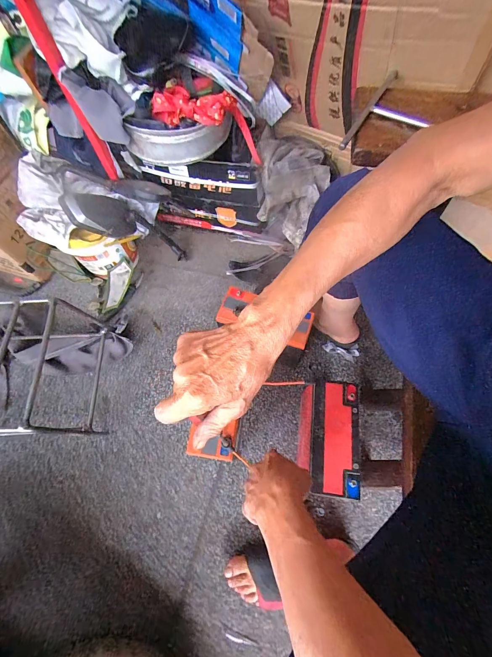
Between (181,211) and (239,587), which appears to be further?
(181,211)

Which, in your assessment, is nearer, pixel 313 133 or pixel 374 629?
pixel 374 629

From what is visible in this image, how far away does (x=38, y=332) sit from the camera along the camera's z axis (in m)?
0.752

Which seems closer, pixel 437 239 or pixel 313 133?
pixel 437 239

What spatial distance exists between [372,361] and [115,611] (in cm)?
71.1

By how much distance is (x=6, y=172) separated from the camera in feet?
2.150

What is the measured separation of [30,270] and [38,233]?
0.551 feet

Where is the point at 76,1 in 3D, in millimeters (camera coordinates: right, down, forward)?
(-298, -575, 506)

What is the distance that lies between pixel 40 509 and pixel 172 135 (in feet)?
2.739

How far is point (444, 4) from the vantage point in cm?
36.0

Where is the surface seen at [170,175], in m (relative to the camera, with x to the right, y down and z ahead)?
(-0.191, -0.385, 0.728)

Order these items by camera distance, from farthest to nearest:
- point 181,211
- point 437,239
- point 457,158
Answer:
point 181,211
point 437,239
point 457,158

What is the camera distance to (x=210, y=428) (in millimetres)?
269

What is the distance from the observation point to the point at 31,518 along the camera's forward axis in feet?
1.993

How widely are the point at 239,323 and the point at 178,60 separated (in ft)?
2.104

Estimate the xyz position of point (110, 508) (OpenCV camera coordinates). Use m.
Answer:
(-0.283, 0.375, 0.601)

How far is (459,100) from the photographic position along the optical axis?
1.438 feet

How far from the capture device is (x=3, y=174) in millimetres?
651

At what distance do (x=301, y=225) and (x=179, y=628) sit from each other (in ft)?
2.806

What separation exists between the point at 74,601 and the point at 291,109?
1.075m

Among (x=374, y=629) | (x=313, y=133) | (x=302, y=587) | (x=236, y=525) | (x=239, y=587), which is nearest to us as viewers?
(x=374, y=629)

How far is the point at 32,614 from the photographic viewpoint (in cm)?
52.4

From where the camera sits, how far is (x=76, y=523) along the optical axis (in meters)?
0.596
